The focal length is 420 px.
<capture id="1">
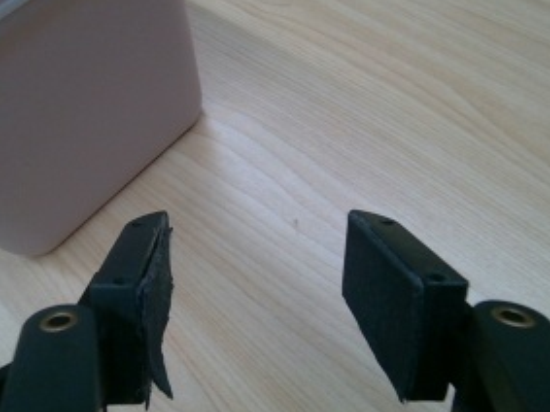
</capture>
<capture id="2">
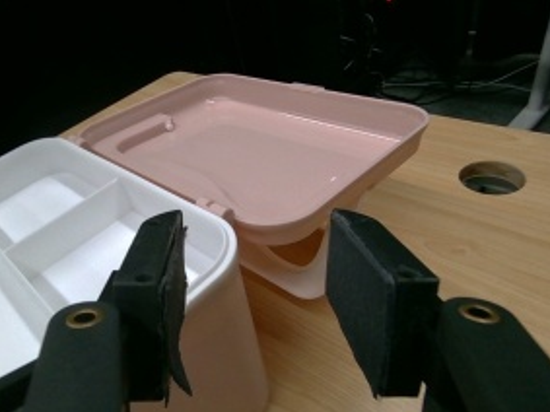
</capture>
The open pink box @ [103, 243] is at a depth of 228 mm.
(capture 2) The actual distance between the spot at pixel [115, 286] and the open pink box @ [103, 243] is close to 172 mm.
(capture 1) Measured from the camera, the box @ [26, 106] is 153 mm away.
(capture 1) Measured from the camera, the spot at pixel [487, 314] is 72 mm away.
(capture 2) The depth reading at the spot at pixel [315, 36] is 1686 mm.
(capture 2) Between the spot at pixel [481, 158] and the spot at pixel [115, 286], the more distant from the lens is the spot at pixel [481, 158].
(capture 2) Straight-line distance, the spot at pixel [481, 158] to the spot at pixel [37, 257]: 378 mm.
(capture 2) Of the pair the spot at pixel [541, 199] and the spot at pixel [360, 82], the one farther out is the spot at pixel [360, 82].
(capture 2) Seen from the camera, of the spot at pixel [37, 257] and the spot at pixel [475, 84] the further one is the spot at pixel [475, 84].
